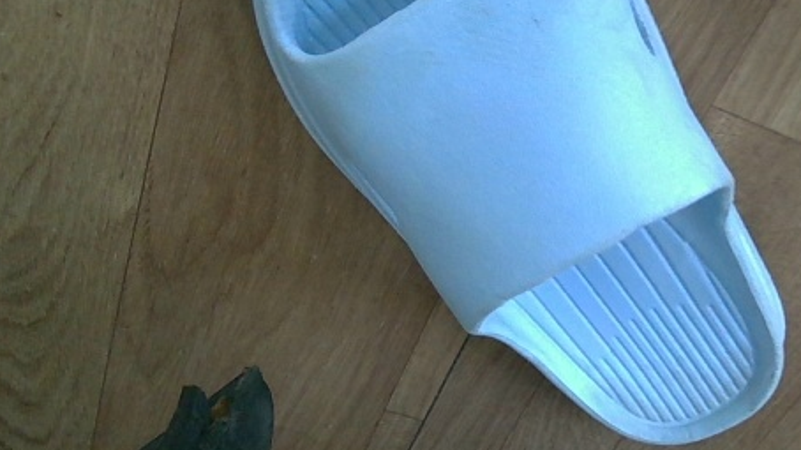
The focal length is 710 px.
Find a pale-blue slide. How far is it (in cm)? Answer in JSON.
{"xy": [507, 113], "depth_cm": 16.5}
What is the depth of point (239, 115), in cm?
22.1
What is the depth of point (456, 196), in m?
0.176
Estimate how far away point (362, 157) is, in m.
0.186
